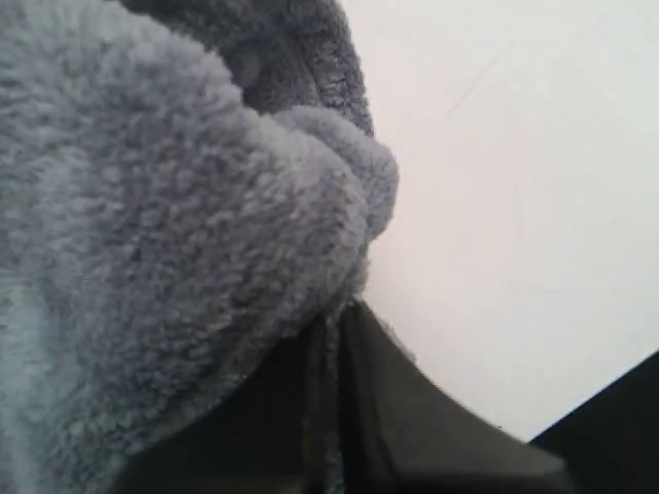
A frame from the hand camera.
In this photo, of point <643, 188> and point <609, 466>, the one closer to the camera is point <643, 188>.
Point <557, 374> appears at a camera distance of 21.2 cm.
The distance from the camera to point <436, 106> is 17.8 cm.
Along the camera's viewing axis, point <469, 303> is 20.4 cm out.
Point <488, 185> is at a depth of 18.7 cm.
